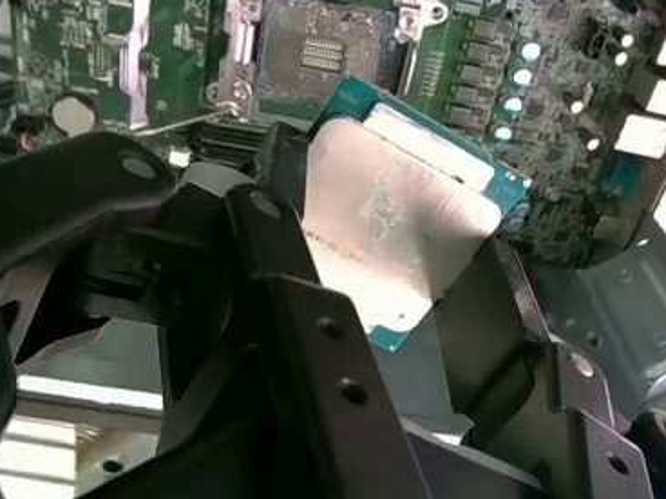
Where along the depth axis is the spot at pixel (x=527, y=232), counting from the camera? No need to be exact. approx. 383 mm
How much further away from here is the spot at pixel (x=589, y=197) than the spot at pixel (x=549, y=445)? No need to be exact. approx. 263 mm
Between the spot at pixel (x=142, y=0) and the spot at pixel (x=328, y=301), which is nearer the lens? the spot at pixel (x=328, y=301)
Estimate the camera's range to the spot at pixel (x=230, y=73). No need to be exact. approx. 332 mm
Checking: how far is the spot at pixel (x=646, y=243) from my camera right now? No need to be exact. approx. 329 mm
